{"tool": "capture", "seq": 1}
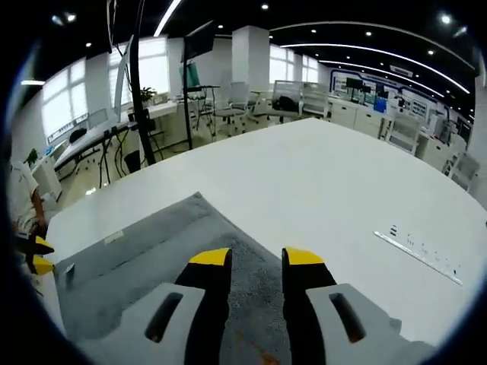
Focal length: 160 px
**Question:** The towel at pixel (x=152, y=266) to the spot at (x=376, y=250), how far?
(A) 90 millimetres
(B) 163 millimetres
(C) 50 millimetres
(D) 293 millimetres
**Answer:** D

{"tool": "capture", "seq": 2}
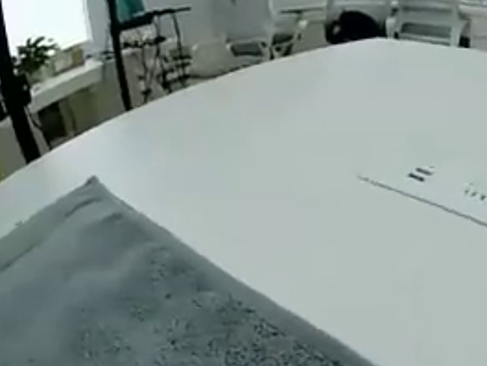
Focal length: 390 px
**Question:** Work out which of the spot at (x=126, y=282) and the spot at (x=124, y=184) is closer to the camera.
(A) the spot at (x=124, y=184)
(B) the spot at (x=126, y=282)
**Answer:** B

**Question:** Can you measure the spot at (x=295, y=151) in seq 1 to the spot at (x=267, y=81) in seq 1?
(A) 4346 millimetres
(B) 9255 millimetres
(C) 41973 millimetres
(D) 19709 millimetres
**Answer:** A

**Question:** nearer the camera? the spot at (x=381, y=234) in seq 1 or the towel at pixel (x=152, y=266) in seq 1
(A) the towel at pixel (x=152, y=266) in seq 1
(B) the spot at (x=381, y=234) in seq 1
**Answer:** A

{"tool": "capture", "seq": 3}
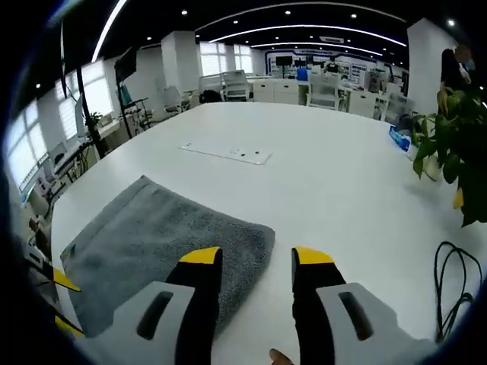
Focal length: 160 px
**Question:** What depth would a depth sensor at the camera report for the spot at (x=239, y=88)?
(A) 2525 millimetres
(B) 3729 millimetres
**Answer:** A

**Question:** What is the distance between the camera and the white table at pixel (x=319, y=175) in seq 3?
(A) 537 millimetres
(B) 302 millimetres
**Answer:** B

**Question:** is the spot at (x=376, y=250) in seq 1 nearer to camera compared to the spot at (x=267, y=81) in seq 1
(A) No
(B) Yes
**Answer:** B

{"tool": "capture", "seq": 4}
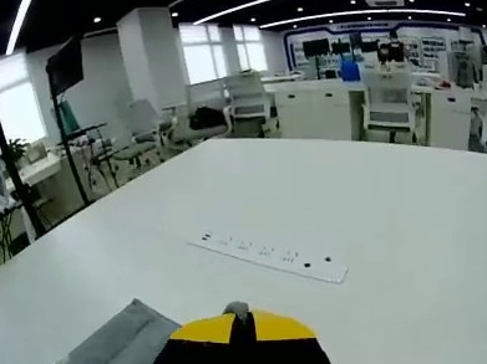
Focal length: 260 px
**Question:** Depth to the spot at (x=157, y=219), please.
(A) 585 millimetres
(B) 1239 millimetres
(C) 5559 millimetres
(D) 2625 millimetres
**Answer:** A

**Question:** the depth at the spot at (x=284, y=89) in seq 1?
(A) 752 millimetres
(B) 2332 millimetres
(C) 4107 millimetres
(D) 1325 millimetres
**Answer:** B

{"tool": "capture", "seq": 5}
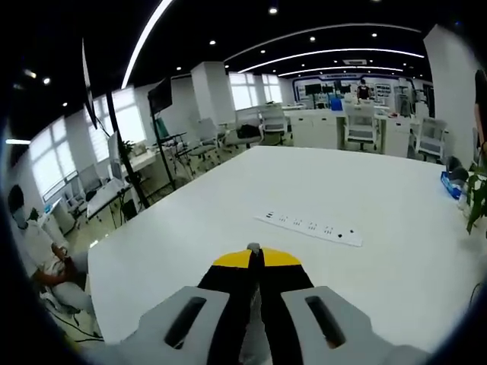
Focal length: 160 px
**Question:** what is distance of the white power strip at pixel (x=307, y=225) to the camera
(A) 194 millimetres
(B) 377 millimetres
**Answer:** B

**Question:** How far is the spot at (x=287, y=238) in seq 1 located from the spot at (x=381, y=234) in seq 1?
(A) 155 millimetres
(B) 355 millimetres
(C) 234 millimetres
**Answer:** A

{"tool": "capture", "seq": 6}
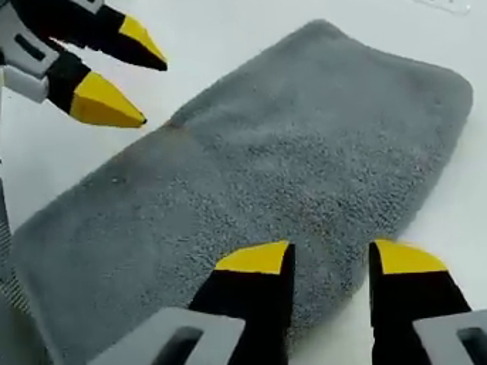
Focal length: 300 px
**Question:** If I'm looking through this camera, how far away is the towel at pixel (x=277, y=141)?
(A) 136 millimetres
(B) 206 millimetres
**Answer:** B

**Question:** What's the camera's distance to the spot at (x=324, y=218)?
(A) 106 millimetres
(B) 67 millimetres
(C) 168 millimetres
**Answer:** C

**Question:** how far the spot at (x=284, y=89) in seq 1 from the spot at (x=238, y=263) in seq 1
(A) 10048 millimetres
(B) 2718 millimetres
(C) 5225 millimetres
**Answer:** B

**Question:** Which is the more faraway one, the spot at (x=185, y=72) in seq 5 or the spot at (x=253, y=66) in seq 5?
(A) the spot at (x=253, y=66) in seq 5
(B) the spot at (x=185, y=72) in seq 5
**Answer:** A

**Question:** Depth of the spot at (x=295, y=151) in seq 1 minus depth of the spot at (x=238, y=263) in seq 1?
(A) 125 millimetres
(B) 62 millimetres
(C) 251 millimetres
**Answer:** C

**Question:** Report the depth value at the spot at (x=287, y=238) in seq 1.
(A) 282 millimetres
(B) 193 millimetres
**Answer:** B

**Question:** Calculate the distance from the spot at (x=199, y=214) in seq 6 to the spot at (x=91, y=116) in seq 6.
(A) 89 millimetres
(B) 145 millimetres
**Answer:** A

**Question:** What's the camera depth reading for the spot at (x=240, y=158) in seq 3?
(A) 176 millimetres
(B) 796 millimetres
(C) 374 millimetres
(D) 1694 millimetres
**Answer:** C

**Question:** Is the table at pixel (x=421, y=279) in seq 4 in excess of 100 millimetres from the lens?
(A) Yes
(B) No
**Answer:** A

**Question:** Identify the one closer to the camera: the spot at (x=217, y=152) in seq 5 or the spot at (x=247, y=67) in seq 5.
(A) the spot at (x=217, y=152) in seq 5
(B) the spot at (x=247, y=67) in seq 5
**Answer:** A

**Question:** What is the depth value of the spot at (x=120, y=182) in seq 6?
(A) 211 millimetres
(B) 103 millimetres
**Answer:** A

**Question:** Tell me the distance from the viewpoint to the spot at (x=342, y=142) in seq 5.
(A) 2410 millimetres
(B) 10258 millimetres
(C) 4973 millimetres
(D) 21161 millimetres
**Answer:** A

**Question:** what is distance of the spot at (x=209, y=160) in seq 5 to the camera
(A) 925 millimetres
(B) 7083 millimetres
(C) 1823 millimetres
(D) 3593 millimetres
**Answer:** D

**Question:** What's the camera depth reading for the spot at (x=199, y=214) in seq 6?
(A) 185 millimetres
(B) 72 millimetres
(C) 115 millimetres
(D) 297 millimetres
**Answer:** A

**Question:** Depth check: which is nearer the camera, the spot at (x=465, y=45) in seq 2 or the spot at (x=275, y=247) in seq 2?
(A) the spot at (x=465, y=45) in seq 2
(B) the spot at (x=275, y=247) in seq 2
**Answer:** B

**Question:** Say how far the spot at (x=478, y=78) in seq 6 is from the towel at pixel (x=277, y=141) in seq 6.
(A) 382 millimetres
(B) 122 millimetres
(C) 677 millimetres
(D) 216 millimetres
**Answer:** D

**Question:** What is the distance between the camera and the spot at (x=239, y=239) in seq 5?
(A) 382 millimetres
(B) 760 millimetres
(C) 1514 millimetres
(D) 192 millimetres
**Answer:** A

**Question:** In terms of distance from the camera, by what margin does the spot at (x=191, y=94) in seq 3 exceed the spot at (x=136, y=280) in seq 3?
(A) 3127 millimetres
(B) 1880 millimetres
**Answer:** A

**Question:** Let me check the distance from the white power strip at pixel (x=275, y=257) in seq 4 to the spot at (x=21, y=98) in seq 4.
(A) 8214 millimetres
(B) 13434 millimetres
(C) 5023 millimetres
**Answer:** C

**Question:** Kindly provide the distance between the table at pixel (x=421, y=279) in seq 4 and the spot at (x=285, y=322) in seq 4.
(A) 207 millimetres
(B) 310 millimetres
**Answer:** B

